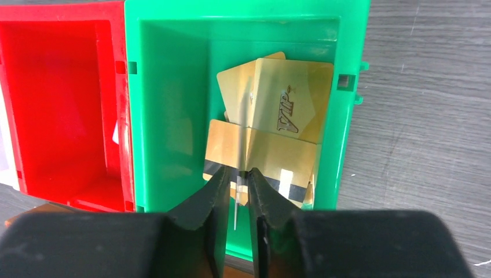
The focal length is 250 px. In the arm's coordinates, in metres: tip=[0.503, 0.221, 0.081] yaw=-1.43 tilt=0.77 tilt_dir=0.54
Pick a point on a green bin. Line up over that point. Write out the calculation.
Green bin: at (193, 37)
Spot straight below the gripper: (259, 155)
Offset right in the image ≈ -0.040 m
Offset up in the image ≈ 0.083 m
Image right, in the arm's axes = (cos(yaw), sin(yaw)) = (cos(-1.43), sin(-1.43)) = (0.140, -0.990)
Image up, in the arm's axes = (-sin(yaw), cos(yaw)) = (0.990, 0.140)
Move = offset right * image right + offset up * image up = -0.040 * (0.140, -0.990) + 0.083 * (0.990, 0.140) = (0.077, 0.051) m
New position = tip + move = (0.503, 0.221) + (0.077, 0.051) = (0.580, 0.272) m
Distance to move = sqrt(0.077^2 + 0.051^2) = 0.092 m
Already lined up (within 0.02 m)? 0.092 >= 0.02, so no
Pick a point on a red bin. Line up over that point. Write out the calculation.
Red bin: at (63, 65)
Spot straight below the gripper: (259, 155)
Offset right in the image ≈ -0.166 m
Offset up in the image ≈ 0.072 m
Image right, in the arm's axes = (cos(yaw), sin(yaw)) = (cos(-1.43), sin(-1.43)) = (0.140, -0.990)
Image up, in the arm's axes = (-sin(yaw), cos(yaw)) = (0.990, 0.140)
Move = offset right * image right + offset up * image up = -0.166 * (0.140, -0.990) + 0.072 * (0.990, 0.140) = (0.048, 0.174) m
New position = tip + move = (0.503, 0.221) + (0.048, 0.174) = (0.551, 0.395) m
Distance to move = sqrt(0.048^2 + 0.174^2) = 0.180 m
Already lined up (within 0.02 m)? 0.180 >= 0.02, so no
